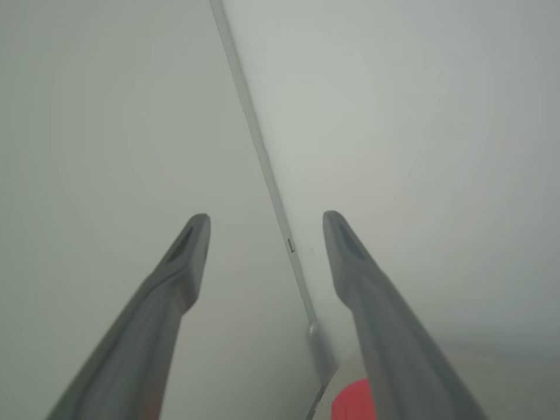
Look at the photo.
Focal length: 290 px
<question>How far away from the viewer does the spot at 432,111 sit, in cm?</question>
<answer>41.9</answer>
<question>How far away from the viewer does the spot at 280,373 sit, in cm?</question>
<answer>59.9</answer>
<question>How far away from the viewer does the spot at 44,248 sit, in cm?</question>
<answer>29.9</answer>
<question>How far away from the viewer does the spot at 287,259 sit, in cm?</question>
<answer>64.3</answer>
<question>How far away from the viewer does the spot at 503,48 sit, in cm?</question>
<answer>35.0</answer>
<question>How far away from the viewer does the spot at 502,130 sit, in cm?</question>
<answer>38.4</answer>
